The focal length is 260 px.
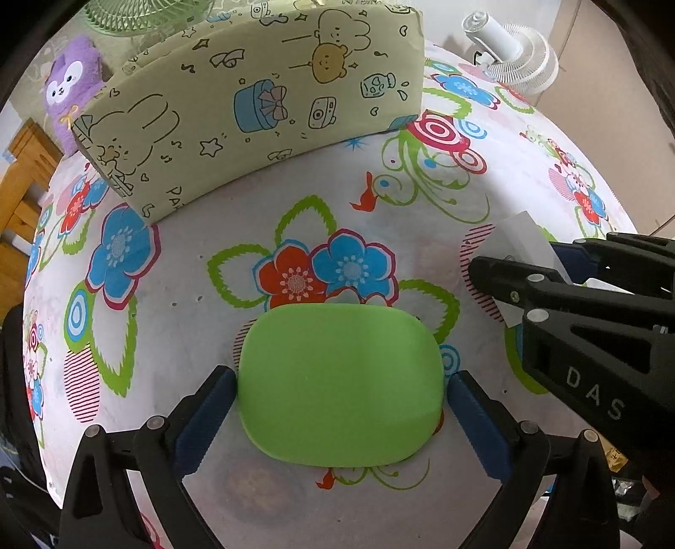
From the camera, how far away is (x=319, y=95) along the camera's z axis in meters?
0.109

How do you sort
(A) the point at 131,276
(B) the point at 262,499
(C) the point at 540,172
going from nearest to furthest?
(B) the point at 262,499, (A) the point at 131,276, (C) the point at 540,172

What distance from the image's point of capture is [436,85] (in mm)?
196

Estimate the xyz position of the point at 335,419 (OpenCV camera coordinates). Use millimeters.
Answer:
(-2, 51, 98)

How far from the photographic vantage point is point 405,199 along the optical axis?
0.141 metres

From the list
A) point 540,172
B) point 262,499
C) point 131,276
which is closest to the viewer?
point 262,499

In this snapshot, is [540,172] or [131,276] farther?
[540,172]

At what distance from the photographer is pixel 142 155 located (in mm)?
89

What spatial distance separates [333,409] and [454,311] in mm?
74

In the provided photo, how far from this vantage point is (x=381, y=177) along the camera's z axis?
146 mm

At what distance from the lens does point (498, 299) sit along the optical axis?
10.0 centimetres

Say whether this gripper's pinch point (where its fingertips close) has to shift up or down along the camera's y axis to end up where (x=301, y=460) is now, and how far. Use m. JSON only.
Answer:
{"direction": "down", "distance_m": 0.035}

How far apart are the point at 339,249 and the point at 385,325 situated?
46mm

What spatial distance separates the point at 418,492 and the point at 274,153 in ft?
0.655

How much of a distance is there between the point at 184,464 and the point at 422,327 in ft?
0.353

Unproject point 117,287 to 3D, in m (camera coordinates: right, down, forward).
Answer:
(-0.148, -0.005, 0.126)

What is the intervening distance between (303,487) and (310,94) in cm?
19.5

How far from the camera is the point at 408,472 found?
9.6 cm

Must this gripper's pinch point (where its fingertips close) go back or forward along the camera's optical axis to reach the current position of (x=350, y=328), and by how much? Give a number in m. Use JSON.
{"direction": "back", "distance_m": 0.021}

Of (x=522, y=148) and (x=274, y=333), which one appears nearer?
(x=274, y=333)

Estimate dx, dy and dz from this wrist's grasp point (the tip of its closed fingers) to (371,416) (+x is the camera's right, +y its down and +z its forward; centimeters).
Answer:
(1.3, 1.5, -3.3)

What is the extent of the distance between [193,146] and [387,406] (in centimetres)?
15.7

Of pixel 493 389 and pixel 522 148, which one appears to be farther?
pixel 522 148

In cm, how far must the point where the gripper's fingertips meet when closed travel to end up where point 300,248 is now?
6.2

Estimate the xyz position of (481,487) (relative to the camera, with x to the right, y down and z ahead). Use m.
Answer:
(0.073, 0.099, 0.091)

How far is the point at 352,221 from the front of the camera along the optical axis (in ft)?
0.446

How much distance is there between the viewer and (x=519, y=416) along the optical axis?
0.333 ft
